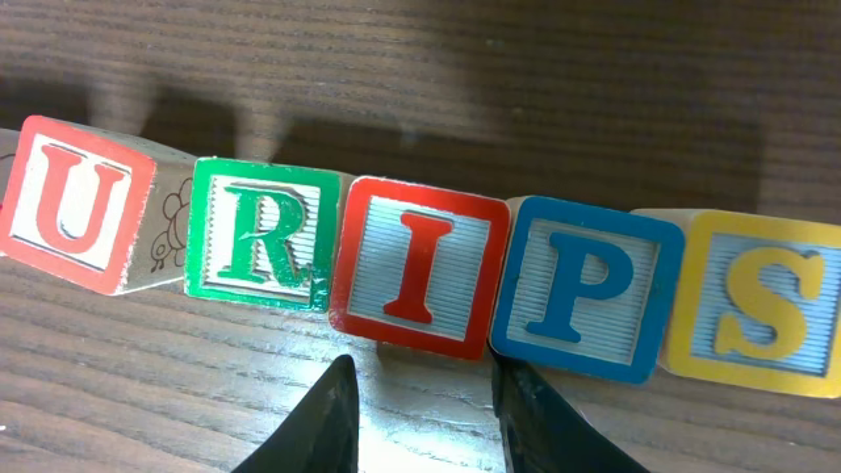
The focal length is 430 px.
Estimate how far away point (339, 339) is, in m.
0.11
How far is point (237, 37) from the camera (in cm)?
11.1
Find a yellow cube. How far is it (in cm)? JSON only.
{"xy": [752, 339], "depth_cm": 7.3}
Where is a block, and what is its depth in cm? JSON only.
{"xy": [425, 234], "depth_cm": 7.8}
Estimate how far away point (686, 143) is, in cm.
10.1
